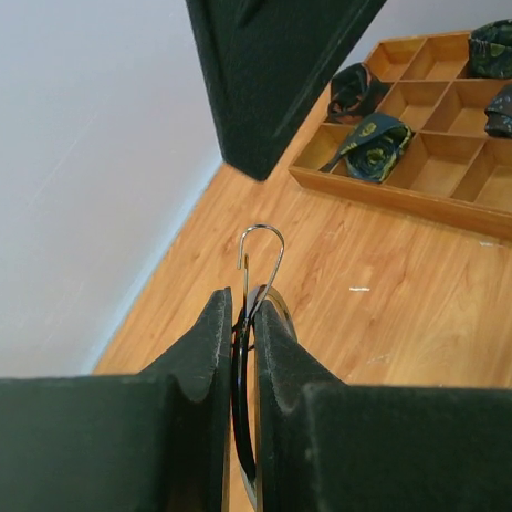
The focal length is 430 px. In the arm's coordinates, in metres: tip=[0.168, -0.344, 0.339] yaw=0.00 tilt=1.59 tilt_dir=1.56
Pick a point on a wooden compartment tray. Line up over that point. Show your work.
Wooden compartment tray: pixel (511, 190)
Spot straight below the gripper: (480, 493)
Offset right in the picture ≈ 0.123 m
Offset up in the picture ≈ 0.274 m
Picture right, in the arm's axes = (cos(yaw), sin(yaw)) = (cos(0.00), sin(0.00)) = (1.000, 0.000)
Picture up, in the arm's axes = (-sin(yaw), cos(yaw)) = (0.000, 1.000)
Move = offset right × picture right + offset up × picture up = 0.123 × (1.000, 0.000) + 0.274 × (0.000, 1.000) = (0.123, 0.274) m
New position = tip + move = (0.168, -0.344) + (0.123, 0.274) = (0.291, -0.070) m
Distance to move = √(0.123² + 0.274²) = 0.300 m
Lined up to begin with (within 0.02 m)? 0.300 ≥ 0.02, so no
